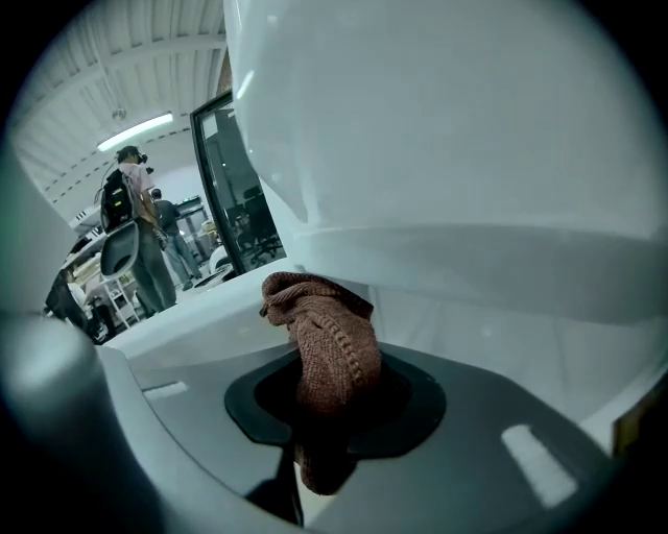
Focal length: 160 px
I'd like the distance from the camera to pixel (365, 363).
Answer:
Approx. 2.5 inches
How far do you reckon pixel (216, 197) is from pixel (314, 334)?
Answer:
Approx. 28.0 inches
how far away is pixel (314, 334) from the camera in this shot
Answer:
Approx. 2.9 inches
